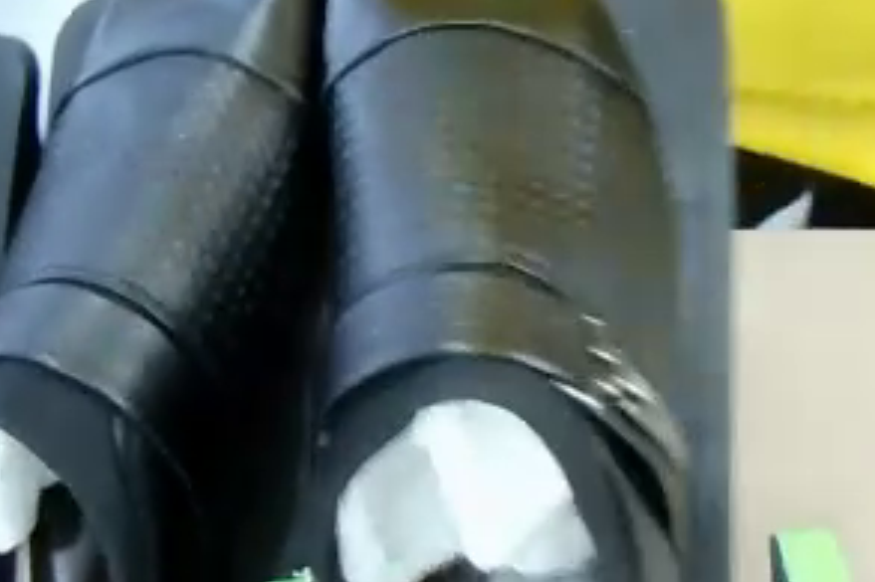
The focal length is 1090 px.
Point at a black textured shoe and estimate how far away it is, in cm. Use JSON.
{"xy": [503, 449], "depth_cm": 20.7}
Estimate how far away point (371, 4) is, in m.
0.273
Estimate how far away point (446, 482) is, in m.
0.210
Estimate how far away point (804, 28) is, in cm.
46.6
